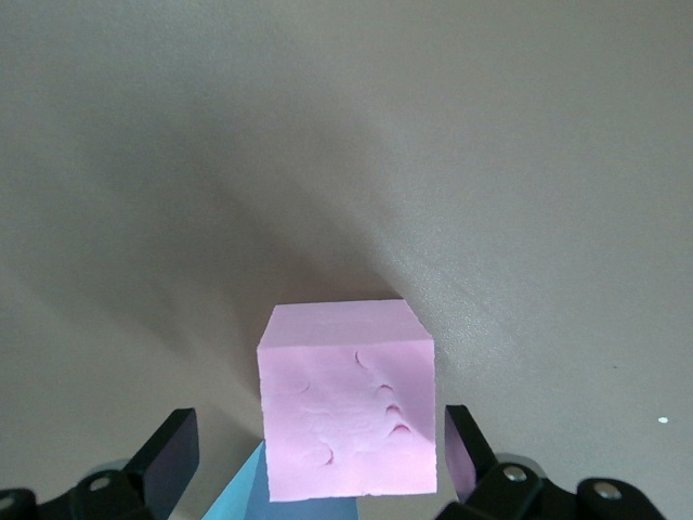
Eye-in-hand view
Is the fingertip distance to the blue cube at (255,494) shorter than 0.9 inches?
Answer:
no
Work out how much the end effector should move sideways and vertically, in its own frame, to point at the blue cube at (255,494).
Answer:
1.2 inches left, then 1.6 inches down
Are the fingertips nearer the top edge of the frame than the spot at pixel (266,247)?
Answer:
no
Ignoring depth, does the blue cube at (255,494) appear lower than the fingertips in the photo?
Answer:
yes
